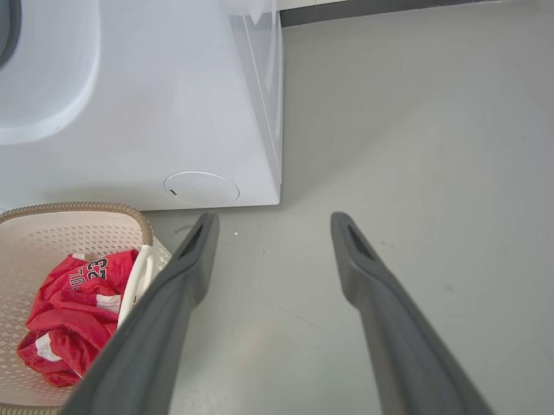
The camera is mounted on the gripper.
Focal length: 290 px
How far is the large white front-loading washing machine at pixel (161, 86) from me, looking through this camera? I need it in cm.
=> 25.5 cm
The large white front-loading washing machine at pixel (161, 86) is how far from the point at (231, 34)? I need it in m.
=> 0.082 m
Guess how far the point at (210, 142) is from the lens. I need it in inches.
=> 13.0 in
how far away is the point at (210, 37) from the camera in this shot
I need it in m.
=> 0.214 m
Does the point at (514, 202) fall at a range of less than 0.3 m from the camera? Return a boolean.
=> false
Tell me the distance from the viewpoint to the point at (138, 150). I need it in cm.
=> 34.4 cm
